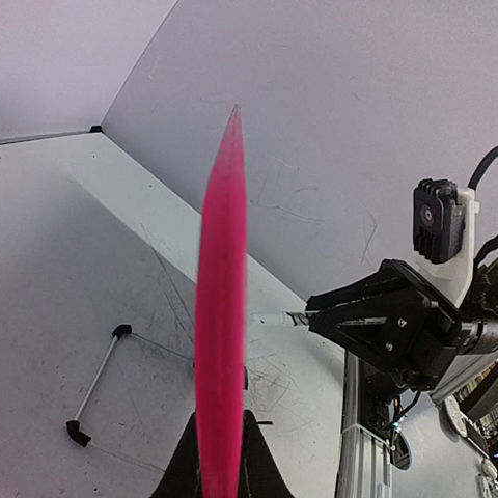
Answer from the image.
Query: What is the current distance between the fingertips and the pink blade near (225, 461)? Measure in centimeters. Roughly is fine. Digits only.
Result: 4
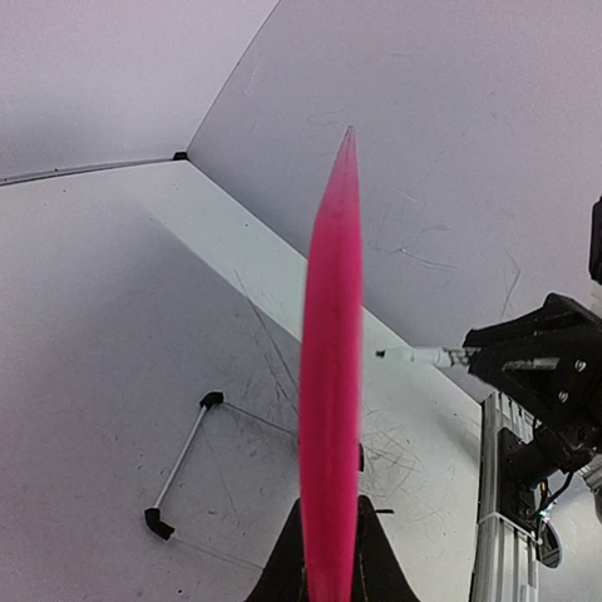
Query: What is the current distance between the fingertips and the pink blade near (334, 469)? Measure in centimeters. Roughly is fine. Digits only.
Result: 4
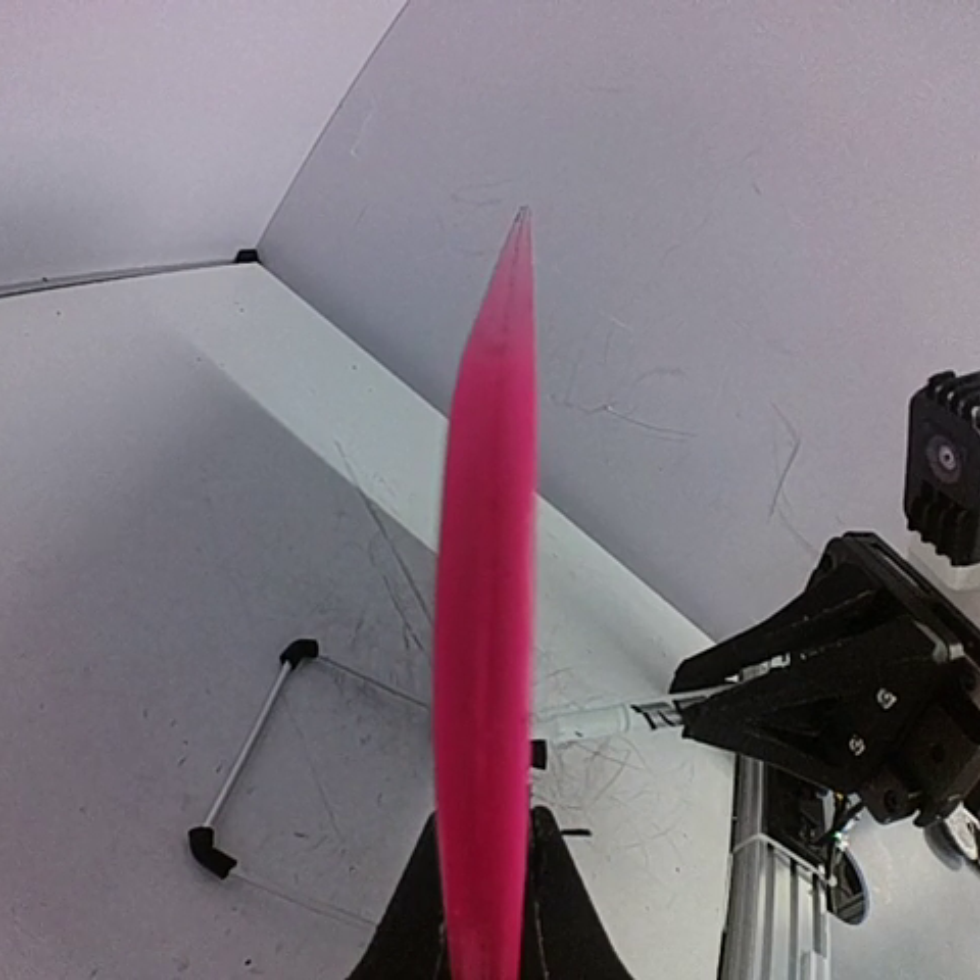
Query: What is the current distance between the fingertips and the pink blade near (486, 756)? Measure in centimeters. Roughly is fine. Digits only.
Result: 5
